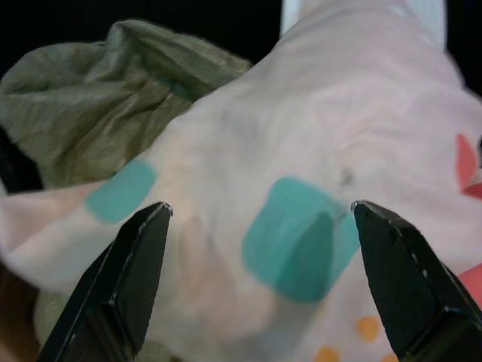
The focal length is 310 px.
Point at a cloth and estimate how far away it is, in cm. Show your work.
Position in the image: (86, 105)
Edges: (23, 150), (174, 33)
Apparent size = √((174 - 23)² + (150 - 33)²) = 191 px
True size ≈ 17.6 cm
Distance = focal length · true size / apparent size = 310 · 17.6 / 191 = 28.6 cm
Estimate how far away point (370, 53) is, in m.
0.172
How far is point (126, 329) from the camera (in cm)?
7.5
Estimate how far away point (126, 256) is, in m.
0.077
